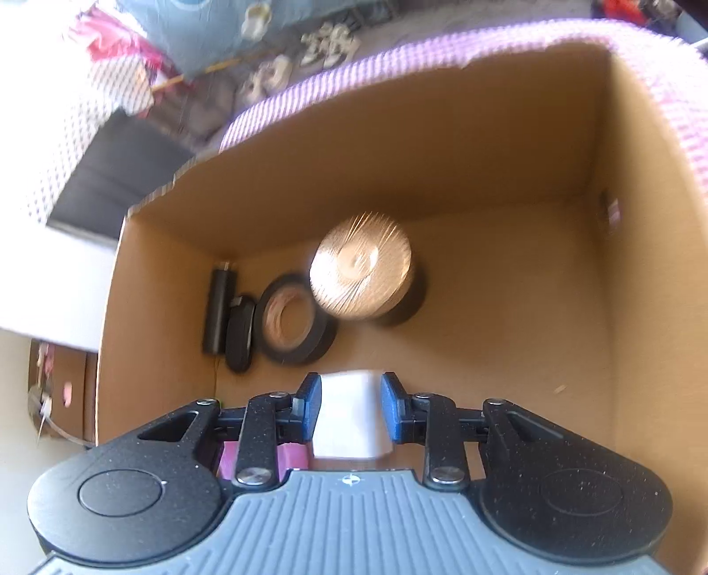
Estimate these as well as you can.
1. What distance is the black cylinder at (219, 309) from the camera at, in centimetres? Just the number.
25.2
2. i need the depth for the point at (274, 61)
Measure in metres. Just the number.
1.107
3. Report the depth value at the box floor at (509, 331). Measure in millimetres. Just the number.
168
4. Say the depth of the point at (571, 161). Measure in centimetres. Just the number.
12.5
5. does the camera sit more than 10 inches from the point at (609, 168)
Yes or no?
No
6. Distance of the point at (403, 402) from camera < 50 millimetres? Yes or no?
No
